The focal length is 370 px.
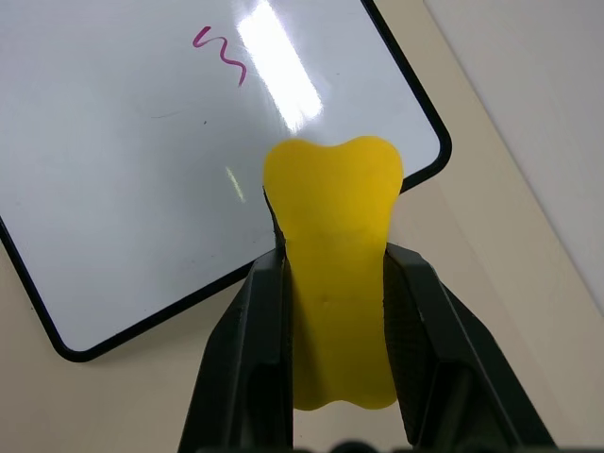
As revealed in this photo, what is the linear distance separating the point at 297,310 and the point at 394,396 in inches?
1.26

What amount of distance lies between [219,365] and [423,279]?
42mm

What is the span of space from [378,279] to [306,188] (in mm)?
28

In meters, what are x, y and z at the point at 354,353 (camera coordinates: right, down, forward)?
(0.014, 0.031, 0.090)

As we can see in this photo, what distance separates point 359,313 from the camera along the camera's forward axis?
0.09 m

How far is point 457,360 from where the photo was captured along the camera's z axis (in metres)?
0.06

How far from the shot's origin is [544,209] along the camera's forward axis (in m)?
0.26

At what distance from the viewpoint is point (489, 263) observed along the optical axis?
0.26 metres

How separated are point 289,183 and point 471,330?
0.170 ft

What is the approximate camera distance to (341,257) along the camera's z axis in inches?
3.51

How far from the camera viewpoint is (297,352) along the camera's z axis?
0.09 m

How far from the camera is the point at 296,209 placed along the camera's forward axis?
9.1 cm

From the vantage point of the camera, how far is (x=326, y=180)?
0.09 metres

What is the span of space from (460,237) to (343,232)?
19.2 cm

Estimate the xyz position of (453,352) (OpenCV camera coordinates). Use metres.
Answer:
(0.026, 0.021, 0.061)

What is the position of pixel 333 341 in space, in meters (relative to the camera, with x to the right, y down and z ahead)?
(0.009, 0.028, 0.089)

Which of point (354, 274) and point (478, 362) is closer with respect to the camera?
point (478, 362)

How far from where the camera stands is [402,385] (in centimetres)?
7.7

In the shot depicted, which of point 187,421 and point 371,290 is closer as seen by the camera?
point 187,421

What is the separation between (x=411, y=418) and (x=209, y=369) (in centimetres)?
4.1

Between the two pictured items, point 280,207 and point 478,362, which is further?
point 280,207
